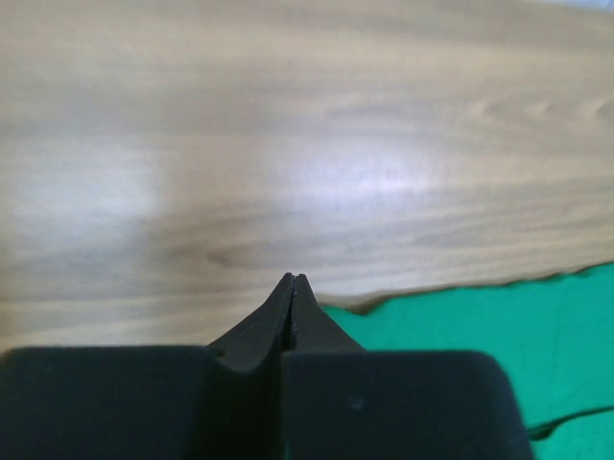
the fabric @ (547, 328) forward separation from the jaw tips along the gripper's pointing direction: 32 millimeters
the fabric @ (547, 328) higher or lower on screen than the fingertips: lower
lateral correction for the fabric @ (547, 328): right
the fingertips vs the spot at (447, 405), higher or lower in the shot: higher
